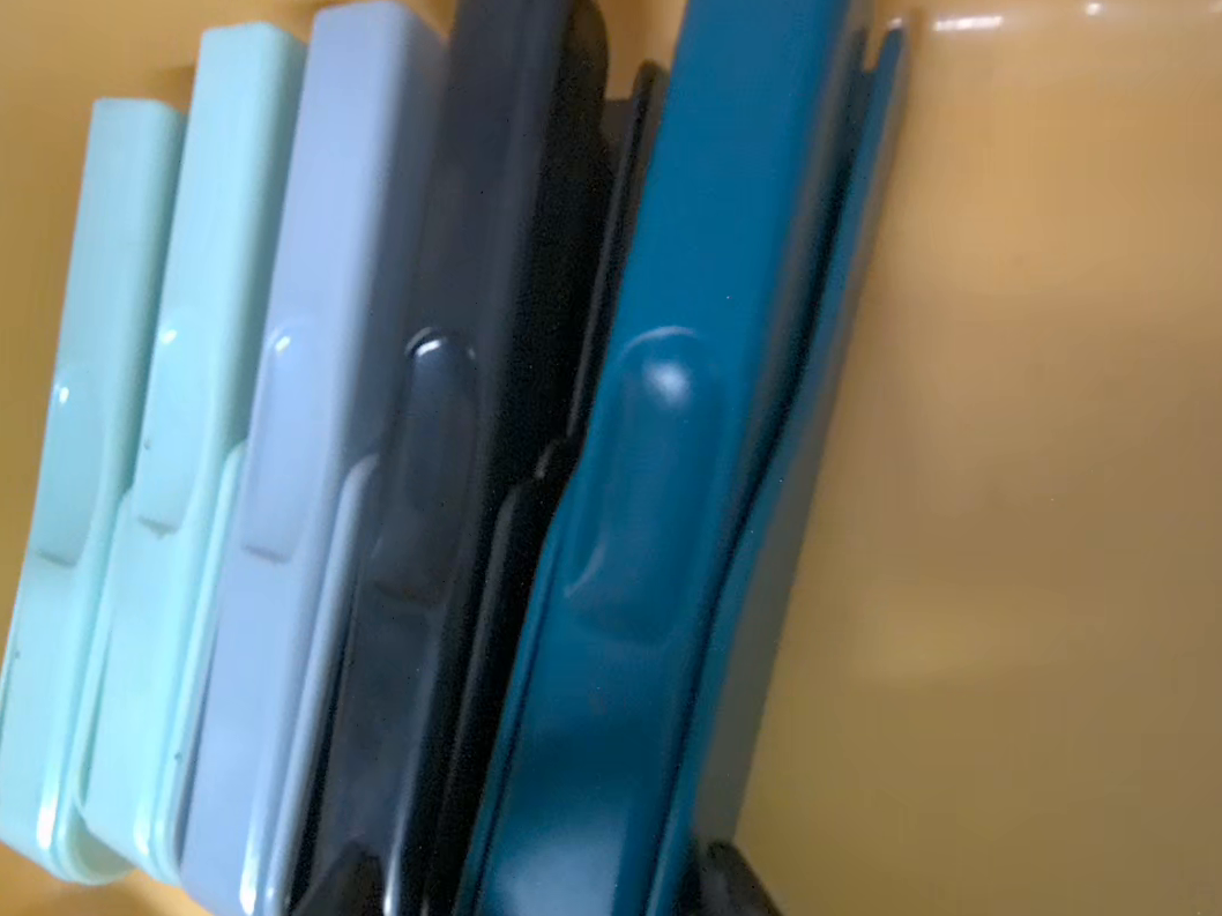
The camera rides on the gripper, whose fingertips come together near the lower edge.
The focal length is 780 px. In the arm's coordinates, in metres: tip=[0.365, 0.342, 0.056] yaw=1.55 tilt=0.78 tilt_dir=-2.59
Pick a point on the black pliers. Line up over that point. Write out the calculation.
Black pliers: pixel (506, 254)
Spot straight below the gripper: (542, 904)
Offset right in the image ≈ -0.002 m
Offset up in the image ≈ 0.076 m
Image right, in the arm's axes = (cos(yaw), sin(yaw)) = (cos(1.55), sin(1.55)) = (0.021, 1.000)
Image up, in the arm's axes = (-sin(yaw), cos(yaw)) = (-1.000, 0.021)
Move = offset right × image right + offset up × image up = -0.002 × (0.021, 1.000) + 0.076 × (-1.000, 0.021) = (-0.076, 0.000) m
Target = tip + move = (0.365, 0.342) + (-0.076, 0.000) = (0.289, 0.342) m
Distance to move = √((-0.076)² + 0.000²) = 0.076 m
Lined up before the move (within 0.02 m)? 0.076 ≥ 0.02, so no
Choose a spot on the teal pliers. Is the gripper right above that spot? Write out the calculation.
Teal pliers: pixel (668, 491)
Spot straight below the gripper: (542, 904)
Offset right in the image ≈ 0.019 m
Offset up in the image ≈ 0.046 m
Image right, in the arm's axes = (cos(yaw), sin(yaw)) = (cos(1.55), sin(1.55)) = (0.021, 1.000)
Image up, in the arm's axes = (-sin(yaw), cos(yaw)) = (-1.000, 0.021)
Move = offset right × image right + offset up × image up = 0.019 × (0.021, 1.000) + 0.046 × (-1.000, 0.021) = (-0.046, 0.020) m
Target = tip + move = (0.365, 0.342) + (-0.046, 0.020) = (0.319, 0.362) m
Distance to move = √((-0.046)² + 0.020²) = 0.050 m
Lined up (within 0.02 m)? 0.050 ≥ 0.02, so no
